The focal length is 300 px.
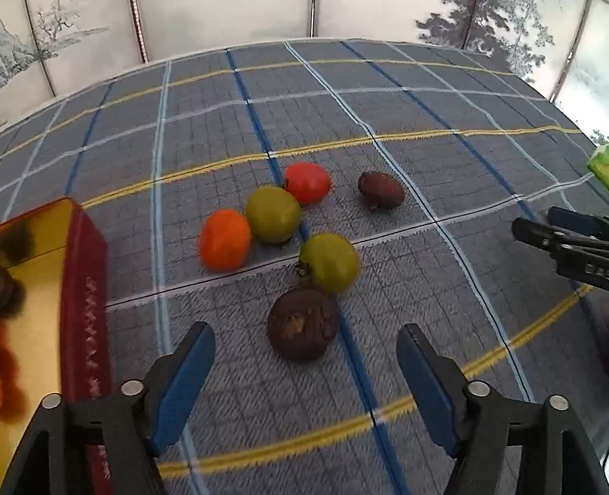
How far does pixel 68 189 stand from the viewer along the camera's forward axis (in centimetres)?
23.3

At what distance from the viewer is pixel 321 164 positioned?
0.828ft

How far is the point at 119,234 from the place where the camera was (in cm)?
20.4

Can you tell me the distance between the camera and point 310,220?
21.5 centimetres

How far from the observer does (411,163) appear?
260 millimetres

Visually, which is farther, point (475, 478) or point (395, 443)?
point (395, 443)

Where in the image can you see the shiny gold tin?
(32, 257)

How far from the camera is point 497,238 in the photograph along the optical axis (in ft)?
0.700

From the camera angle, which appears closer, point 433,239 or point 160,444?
point 160,444

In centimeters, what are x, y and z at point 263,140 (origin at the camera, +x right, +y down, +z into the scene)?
(-3.9, -10.0, 27.0)

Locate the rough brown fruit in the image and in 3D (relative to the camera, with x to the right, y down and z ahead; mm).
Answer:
[302, 323], at (-1, 38, 147)

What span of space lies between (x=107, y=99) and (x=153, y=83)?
0.245ft

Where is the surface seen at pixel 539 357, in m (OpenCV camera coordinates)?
(0.165, 0.077, 0.155)

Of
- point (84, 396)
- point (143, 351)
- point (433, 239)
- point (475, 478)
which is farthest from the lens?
point (433, 239)

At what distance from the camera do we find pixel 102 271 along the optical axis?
0.177m

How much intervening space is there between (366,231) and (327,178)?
47 millimetres

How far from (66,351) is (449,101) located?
47.0 cm

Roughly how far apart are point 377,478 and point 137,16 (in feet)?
3.186

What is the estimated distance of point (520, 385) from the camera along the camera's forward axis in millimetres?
146
